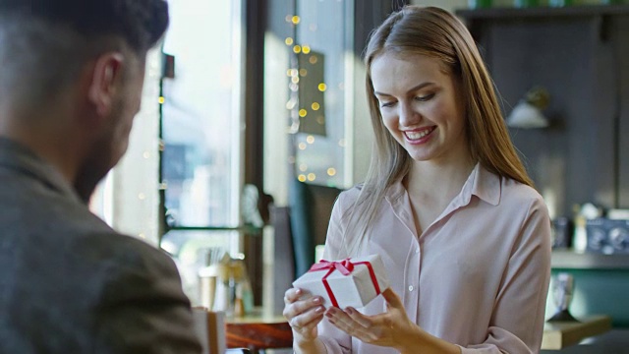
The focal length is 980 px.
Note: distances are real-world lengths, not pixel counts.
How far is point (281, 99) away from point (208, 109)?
20.2 inches

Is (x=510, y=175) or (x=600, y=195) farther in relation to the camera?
(x=600, y=195)

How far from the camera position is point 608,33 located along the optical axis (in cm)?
649

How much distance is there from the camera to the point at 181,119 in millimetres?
4906

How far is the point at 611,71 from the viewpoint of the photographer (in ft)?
21.3

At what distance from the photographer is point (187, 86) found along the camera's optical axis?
4930 mm

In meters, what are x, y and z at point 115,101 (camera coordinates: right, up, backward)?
(-0.14, 0.05, -0.67)

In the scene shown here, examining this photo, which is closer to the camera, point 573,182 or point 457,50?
point 457,50

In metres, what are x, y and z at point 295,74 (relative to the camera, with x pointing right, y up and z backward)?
(-0.11, 0.57, -5.47)

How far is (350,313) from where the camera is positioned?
1.54 metres

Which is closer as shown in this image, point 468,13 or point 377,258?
point 377,258

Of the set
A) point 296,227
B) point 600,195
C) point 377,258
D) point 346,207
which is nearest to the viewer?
point 377,258

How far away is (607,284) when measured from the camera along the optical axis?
5.57 meters

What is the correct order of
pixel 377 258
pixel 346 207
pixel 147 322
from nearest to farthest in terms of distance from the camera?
pixel 147 322 < pixel 377 258 < pixel 346 207

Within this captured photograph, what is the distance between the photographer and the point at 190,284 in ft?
12.8

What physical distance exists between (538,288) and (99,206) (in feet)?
7.14

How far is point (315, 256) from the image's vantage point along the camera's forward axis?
3.42 m

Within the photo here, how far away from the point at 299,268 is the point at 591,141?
142 inches

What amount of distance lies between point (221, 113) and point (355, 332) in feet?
12.7

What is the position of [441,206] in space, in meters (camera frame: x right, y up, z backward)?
(0.23, -0.05, -1.79)

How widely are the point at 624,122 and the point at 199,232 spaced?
3081mm

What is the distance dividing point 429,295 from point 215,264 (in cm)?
232

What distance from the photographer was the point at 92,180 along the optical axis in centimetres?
68
